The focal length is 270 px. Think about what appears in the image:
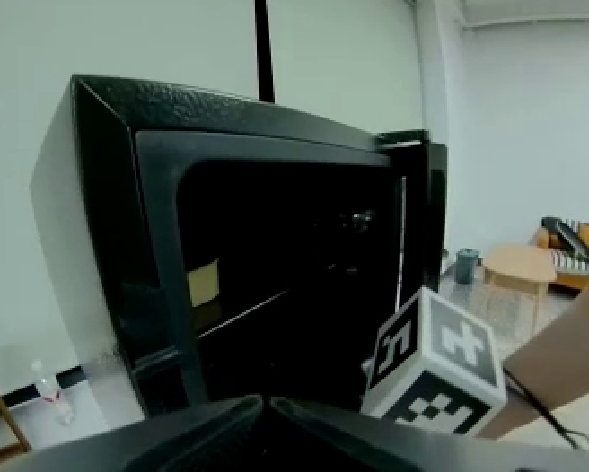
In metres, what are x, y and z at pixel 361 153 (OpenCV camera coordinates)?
(0.064, -0.078, 0.253)

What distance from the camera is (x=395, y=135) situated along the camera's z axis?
13.33 inches

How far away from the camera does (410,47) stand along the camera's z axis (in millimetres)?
2003

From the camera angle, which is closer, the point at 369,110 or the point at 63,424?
the point at 63,424

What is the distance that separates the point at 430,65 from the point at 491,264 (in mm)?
1738

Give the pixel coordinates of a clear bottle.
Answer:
(45, 384)

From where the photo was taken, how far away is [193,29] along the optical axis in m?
0.826

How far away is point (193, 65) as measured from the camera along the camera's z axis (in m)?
0.852

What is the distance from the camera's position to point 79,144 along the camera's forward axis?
7.6 cm

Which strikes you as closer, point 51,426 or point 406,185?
point 406,185

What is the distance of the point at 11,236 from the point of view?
0.513 meters

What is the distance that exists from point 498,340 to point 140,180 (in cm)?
215.2

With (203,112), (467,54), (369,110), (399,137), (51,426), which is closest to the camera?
(203,112)

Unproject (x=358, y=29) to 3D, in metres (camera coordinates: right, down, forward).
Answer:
(0.415, -1.276, 1.480)

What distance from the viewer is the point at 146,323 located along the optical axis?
95 mm

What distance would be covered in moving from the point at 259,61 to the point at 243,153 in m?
1.169

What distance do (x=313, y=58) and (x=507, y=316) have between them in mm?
2223

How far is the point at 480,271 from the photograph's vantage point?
2624 mm
